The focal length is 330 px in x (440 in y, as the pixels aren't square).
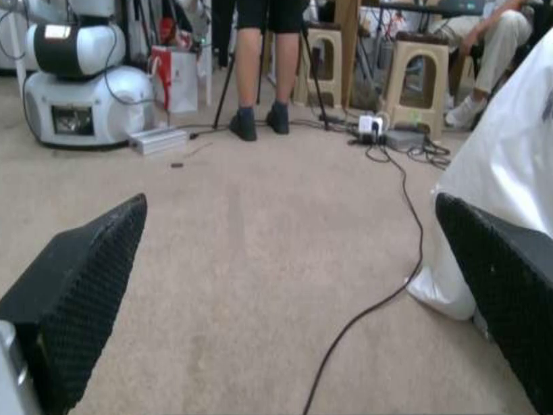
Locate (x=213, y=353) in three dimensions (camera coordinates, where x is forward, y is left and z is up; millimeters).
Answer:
(653, 125, -217)

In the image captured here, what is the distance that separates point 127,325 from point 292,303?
1.201 ft

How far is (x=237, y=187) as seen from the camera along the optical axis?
1.228m

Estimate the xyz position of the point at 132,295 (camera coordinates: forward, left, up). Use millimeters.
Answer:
(748, 332, -152)

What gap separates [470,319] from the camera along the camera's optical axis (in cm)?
81.2

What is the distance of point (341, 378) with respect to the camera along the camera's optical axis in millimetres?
643

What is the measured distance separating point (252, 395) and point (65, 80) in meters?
1.268

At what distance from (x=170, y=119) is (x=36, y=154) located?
64.7cm

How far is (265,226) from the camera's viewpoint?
1.037 m

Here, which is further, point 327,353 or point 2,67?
point 2,67

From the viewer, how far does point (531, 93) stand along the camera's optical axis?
24.56 inches

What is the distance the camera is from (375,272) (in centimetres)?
91.8

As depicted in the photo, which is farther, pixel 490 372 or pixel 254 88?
pixel 254 88

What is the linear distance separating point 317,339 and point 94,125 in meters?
1.137

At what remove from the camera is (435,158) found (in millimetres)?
1691

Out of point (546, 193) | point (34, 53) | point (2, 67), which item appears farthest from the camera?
point (2, 67)

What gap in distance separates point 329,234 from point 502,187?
487mm

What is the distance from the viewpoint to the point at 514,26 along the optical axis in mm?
2001

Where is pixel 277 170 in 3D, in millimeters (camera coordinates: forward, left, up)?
(1389, -4, 118)

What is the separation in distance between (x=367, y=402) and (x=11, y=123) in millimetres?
1799

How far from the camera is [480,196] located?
2.263 feet

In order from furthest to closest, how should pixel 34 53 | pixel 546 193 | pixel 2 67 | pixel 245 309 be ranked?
1. pixel 2 67
2. pixel 34 53
3. pixel 245 309
4. pixel 546 193
